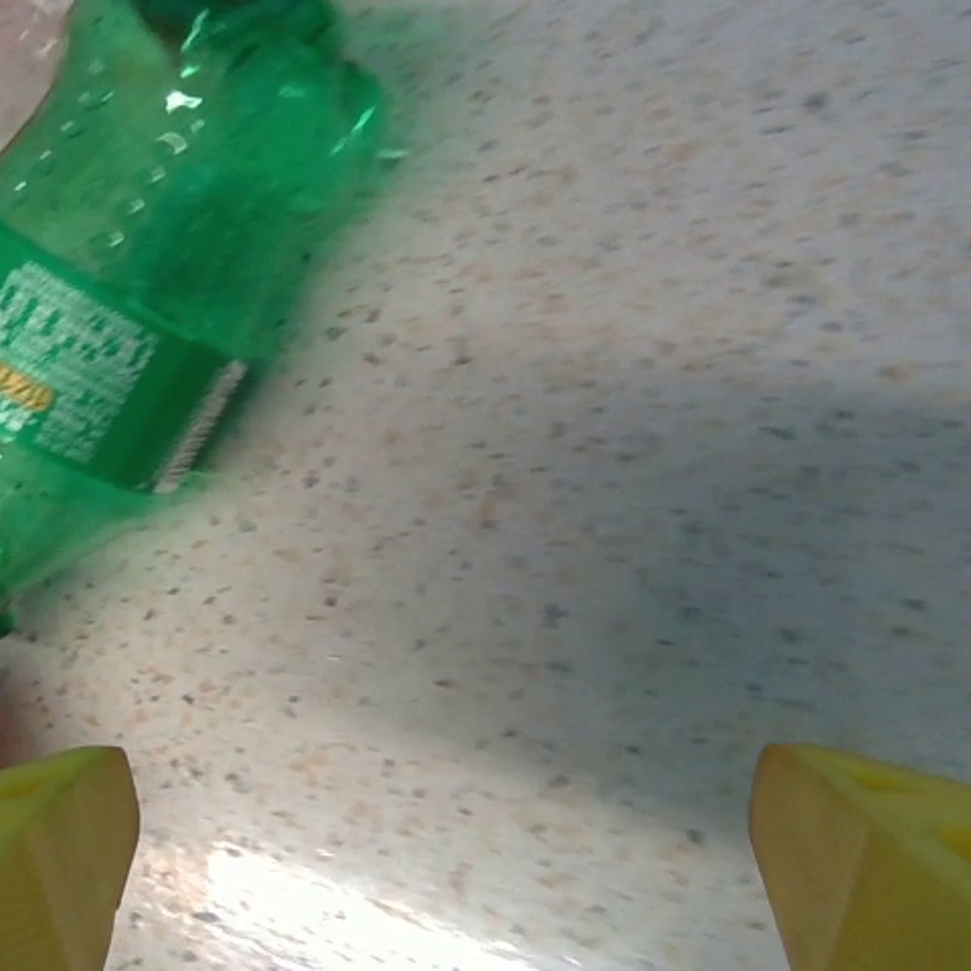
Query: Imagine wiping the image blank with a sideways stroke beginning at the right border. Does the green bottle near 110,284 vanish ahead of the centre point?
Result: no
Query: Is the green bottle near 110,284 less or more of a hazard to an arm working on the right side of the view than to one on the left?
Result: less
